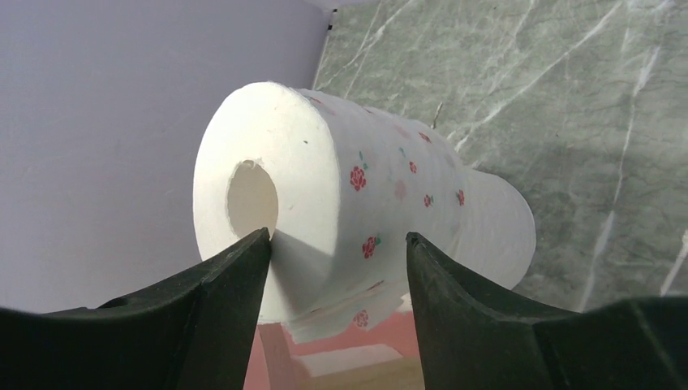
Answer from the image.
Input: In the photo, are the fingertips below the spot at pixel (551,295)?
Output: no
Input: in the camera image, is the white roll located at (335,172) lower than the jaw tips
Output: no
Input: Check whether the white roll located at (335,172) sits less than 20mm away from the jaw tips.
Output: no
